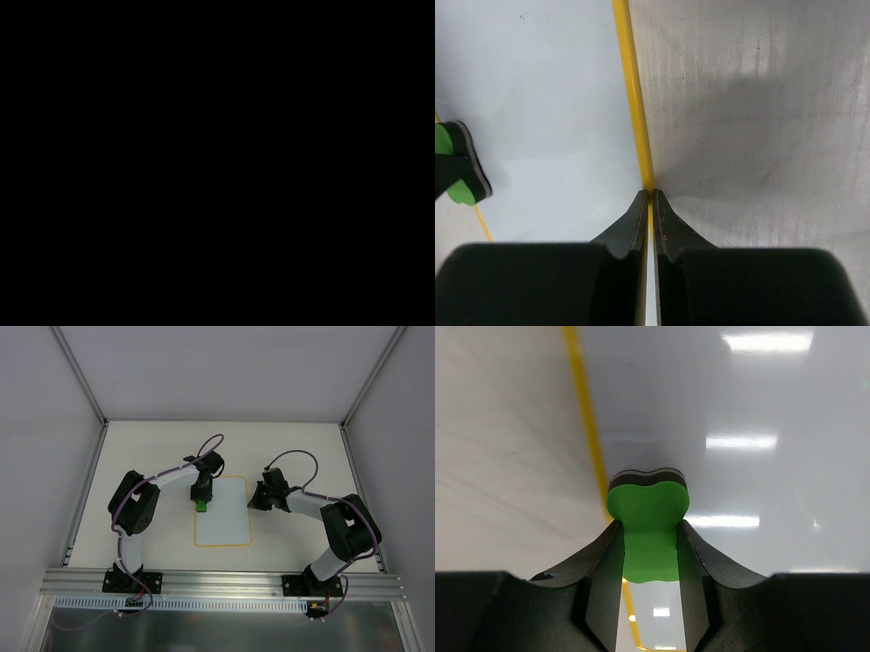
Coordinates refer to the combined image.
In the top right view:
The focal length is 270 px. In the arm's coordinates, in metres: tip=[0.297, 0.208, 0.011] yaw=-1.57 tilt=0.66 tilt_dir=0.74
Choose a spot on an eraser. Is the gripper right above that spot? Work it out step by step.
Eraser: pixel (462, 193)
Spot straight below the gripper: (655, 193)
Gap right in the picture: about -0.171 m
Gap up in the picture: about -0.033 m
Picture right, in the arm's axes = (cos(yaw), sin(yaw)) = (cos(-1.57), sin(-1.57)) = (0.001, -1.000)
Picture up, in the arm's axes = (-sin(yaw), cos(yaw)) = (1.000, 0.001)
Move = gap right * picture right + gap up * picture up = -0.171 * (0.001, -1.000) + (-0.033) * (1.000, 0.001) = (-0.033, 0.171) m
Target = tip + move = (0.297, 0.208) + (-0.033, 0.171) = (0.264, 0.379) m
Distance to move = sqrt((-0.033)^2 + 0.171^2) = 0.174 m
Lined up (within 0.02 m)? 0.174 >= 0.02, so no
